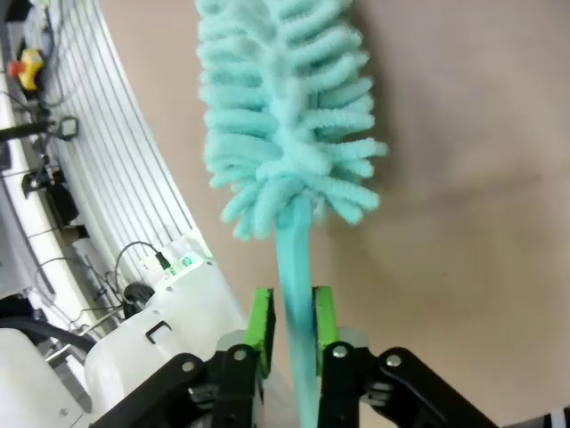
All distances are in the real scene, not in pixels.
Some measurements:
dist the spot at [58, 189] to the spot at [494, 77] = 825 millimetres
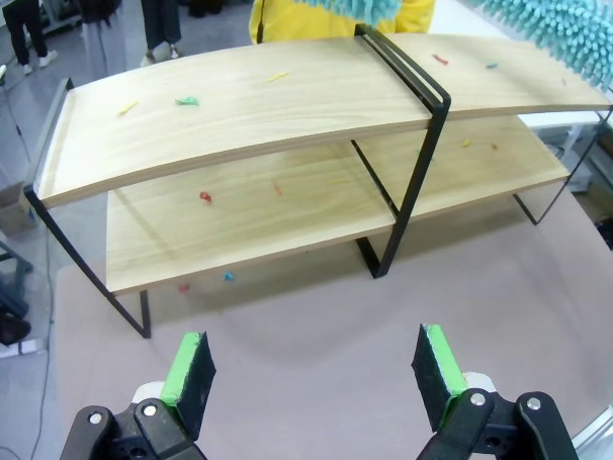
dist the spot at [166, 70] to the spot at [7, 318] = 1465 millimetres
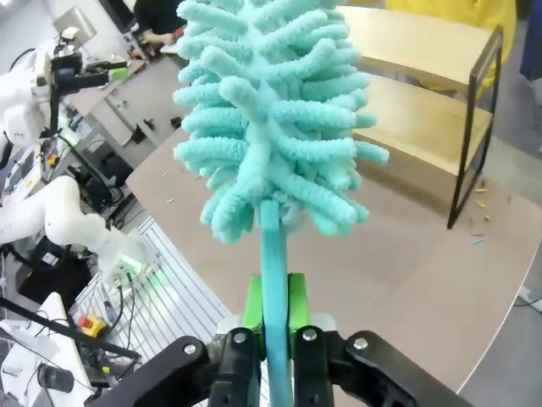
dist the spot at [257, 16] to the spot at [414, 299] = 549 millimetres
